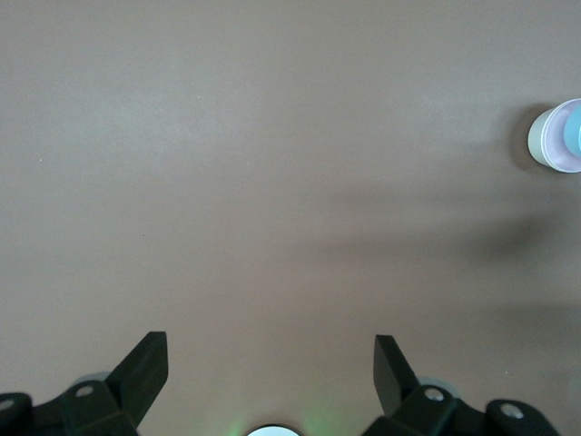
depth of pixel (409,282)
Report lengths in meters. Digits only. 0.65
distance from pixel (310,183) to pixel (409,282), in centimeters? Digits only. 26
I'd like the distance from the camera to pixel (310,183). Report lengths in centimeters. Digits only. 61
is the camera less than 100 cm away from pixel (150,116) yes
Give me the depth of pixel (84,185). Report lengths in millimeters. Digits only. 590
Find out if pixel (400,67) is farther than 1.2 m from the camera no
